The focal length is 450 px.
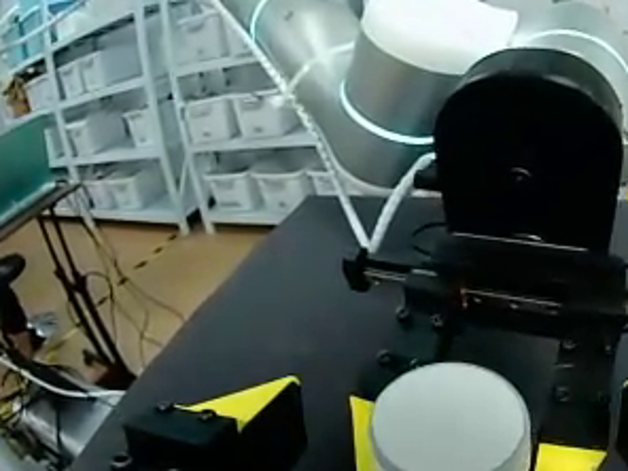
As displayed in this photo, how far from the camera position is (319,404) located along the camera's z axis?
1.189 feet

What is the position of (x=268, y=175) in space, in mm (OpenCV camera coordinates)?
(-223, -279, 2107)

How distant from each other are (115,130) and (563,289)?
3.109 meters

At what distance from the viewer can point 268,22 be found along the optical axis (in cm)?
41.5

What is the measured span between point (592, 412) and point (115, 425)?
42.8 centimetres

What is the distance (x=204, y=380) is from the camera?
0.422 metres

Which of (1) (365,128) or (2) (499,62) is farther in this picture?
(1) (365,128)

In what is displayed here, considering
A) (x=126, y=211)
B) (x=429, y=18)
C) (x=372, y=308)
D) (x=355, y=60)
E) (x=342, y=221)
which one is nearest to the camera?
(x=429, y=18)

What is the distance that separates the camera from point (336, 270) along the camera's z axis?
0.547m

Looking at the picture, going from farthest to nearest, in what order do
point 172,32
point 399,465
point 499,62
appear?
1. point 172,32
2. point 499,62
3. point 399,465

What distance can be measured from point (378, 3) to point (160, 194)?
8.904 ft

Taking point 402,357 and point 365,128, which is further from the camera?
point 365,128

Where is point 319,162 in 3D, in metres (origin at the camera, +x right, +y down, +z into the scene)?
(0.018, -0.330, 2.037)

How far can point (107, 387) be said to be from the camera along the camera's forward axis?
54.59 inches

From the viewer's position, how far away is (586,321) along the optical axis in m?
0.128

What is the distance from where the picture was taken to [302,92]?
39.7cm

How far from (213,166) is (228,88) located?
42.1 cm

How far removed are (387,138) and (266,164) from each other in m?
1.926

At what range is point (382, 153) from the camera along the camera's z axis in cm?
33.1

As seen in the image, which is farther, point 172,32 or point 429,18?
point 172,32

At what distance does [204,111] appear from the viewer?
216.9 centimetres

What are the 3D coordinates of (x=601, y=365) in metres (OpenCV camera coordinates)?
(0.086, 0.042, 0.114)

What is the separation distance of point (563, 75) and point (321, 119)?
0.929 ft
